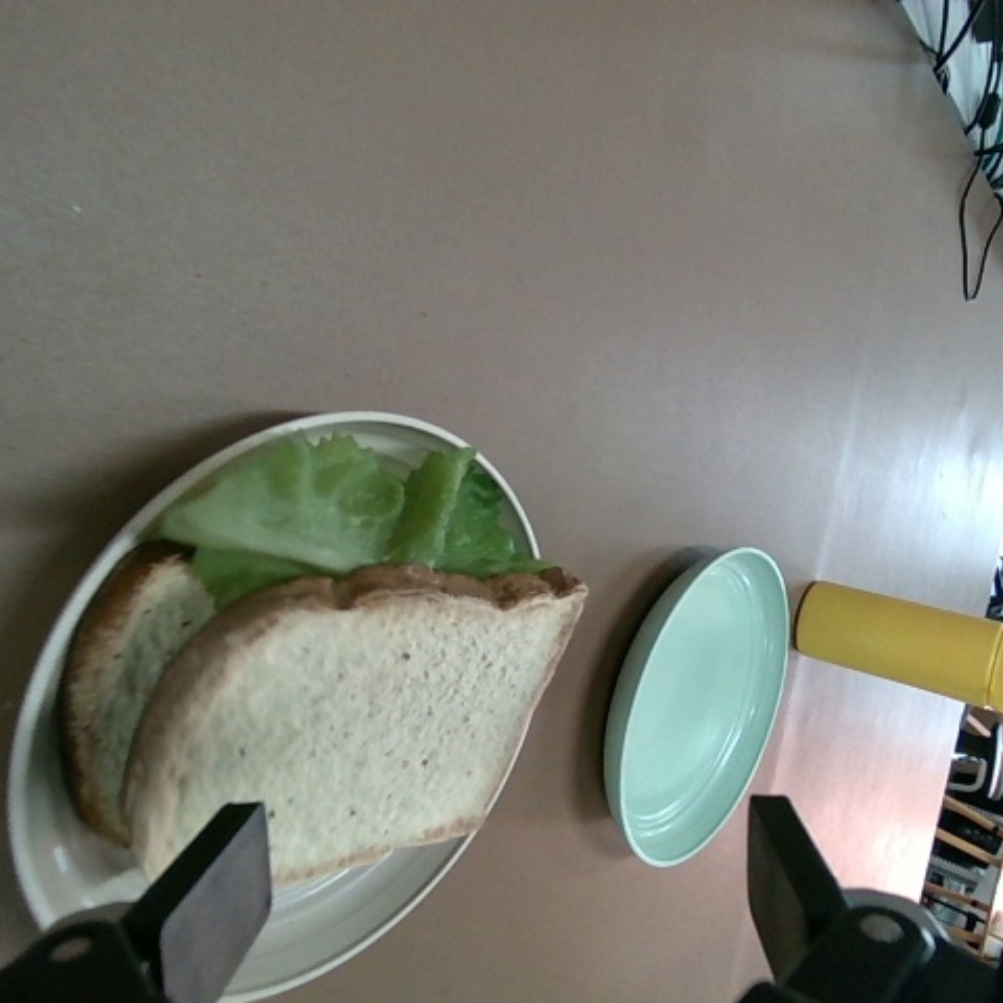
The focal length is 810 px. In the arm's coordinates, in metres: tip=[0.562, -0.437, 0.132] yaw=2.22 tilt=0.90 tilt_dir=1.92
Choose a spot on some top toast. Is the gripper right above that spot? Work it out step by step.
Top toast: at (339, 713)
Going straight down, the gripper lands at: (266, 676)
Offset right in the image ≈ 0.020 m
Offset up in the image ≈ -0.022 m
Image right, in the arm's axes = (cos(yaw), sin(yaw)) = (cos(2.22), sin(2.22)) = (-0.605, 0.797)
Image up, in the arm's axes = (-sin(yaw), cos(yaw)) = (-0.797, -0.605)
Move = offset right * image right + offset up * image up = 0.020 * (-0.605, 0.797) + (-0.022) * (-0.797, -0.605) = (0.005, 0.029) m
Target = tip + move = (0.562, -0.437) + (0.005, 0.029) = (0.567, -0.408) m
Distance to move = sqrt(0.005^2 + 0.029^2) = 0.029 m
Lined up (within 0.02 m)? 0.029 >= 0.02, so no
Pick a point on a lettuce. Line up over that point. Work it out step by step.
Lettuce: at (339, 504)
Going straight down, the gripper lands at: (266, 676)
Offset right in the image ≈ 0.036 m
Offset up in the image ≈ 0.036 m
Image right, in the arm's axes = (cos(yaw), sin(yaw)) = (cos(2.22), sin(2.22)) = (-0.605, 0.797)
Image up, in the arm's axes = (-sin(yaw), cos(yaw)) = (-0.797, -0.605)
Move = offset right * image right + offset up * image up = 0.036 * (-0.605, 0.797) + 0.036 * (-0.797, -0.605) = (-0.050, 0.007) m
Target = tip + move = (0.562, -0.437) + (-0.050, 0.007) = (0.512, -0.430) m
Distance to move = sqrt((-0.050)^2 + 0.007^2) = 0.050 m
Lined up before moving (within 0.02 m)? 0.050 >= 0.02, so no
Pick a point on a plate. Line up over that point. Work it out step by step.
Plate: at (42, 713)
Going straight down, the gripper lands at: (266, 676)
Offset right in the image ≈ -0.042 m
Offset up in the image ≈ -0.008 m
Image right, in the arm's axes = (cos(yaw), sin(yaw)) = (cos(2.22), sin(2.22)) = (-0.605, 0.797)
Image up, in the arm's axes = (-sin(yaw), cos(yaw)) = (-0.797, -0.605)
Move = offset right * image right + offset up * image up = -0.042 * (-0.605, 0.797) + (-0.008) * (-0.797, -0.605) = (0.032, -0.029) m
Target = tip + move = (0.562, -0.437) + (0.032, -0.029) = (0.594, -0.466) m
Distance to move = sqrt(0.032^2 + (-0.029)^2) = 0.043 m
Lined up before moving (within 0.02 m)? 0.043 >= 0.02, so no
